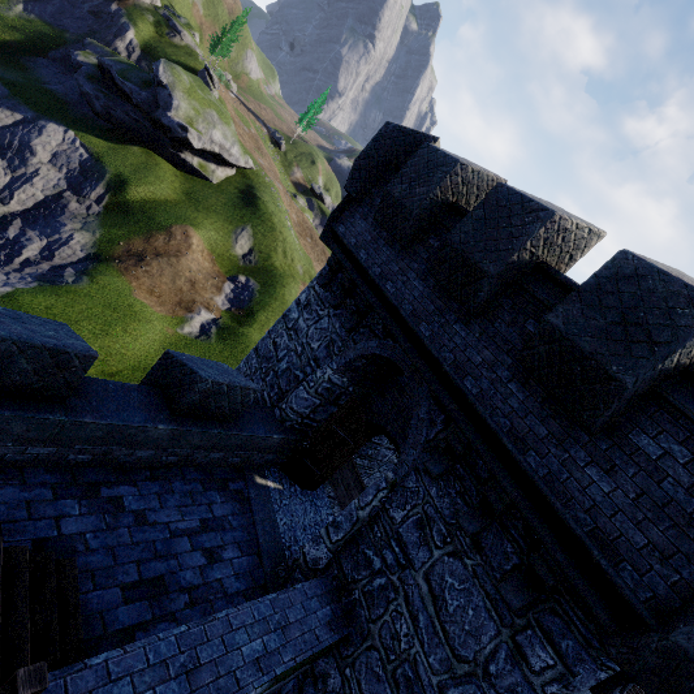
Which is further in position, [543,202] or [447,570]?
[543,202]

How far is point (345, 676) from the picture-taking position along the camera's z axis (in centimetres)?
609

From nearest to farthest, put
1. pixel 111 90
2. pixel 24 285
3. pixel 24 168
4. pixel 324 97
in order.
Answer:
pixel 24 285 < pixel 24 168 < pixel 111 90 < pixel 324 97

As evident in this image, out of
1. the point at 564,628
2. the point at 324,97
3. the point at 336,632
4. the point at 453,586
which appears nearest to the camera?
the point at 564,628

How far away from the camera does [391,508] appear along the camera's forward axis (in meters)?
6.77

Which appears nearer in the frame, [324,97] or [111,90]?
[111,90]

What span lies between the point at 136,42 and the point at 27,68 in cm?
1229

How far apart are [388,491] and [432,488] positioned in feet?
2.68

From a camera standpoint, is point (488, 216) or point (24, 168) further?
point (24, 168)

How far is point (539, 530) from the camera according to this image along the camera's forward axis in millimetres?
4784

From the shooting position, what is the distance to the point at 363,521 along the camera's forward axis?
6.97m

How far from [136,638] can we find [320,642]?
247 centimetres

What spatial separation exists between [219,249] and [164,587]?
38.4 meters

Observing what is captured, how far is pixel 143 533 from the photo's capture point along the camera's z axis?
6.43 metres

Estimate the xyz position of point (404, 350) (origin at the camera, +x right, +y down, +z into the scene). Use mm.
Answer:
(1042, 79, 7488)

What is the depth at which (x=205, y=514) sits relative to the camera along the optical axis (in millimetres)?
7492

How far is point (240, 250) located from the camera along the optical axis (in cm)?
4250

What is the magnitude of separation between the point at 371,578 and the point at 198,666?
111 inches

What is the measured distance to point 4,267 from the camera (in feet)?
93.9

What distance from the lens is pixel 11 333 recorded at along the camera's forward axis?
493 cm

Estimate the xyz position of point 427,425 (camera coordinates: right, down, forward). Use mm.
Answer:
(1369, 1324, 6934)

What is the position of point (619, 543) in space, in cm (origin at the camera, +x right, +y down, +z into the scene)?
(285, 206, 418)

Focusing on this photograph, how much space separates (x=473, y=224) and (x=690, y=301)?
3.31 m
